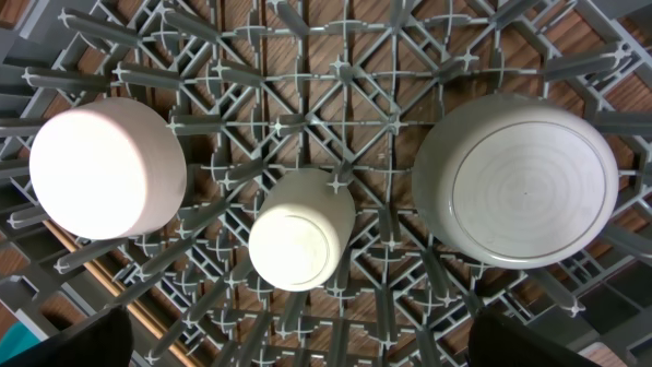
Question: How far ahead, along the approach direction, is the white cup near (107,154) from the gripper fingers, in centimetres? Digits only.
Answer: 17

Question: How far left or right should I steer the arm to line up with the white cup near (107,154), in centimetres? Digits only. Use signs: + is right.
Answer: -14

